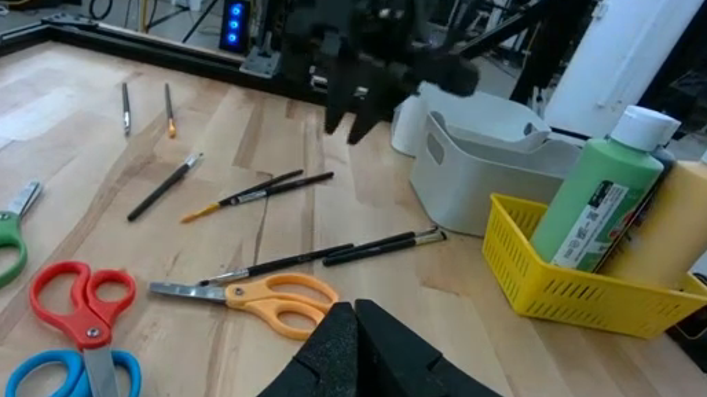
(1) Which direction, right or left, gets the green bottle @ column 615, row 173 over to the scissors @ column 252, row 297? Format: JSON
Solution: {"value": "left"}
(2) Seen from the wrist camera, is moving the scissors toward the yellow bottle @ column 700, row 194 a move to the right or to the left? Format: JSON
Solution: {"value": "right"}
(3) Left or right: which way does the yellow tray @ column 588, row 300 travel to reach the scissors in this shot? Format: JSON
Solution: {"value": "left"}
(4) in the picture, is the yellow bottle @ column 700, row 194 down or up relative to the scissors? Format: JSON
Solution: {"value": "up"}
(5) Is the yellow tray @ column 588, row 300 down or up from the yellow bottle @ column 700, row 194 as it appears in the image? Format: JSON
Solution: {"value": "down"}
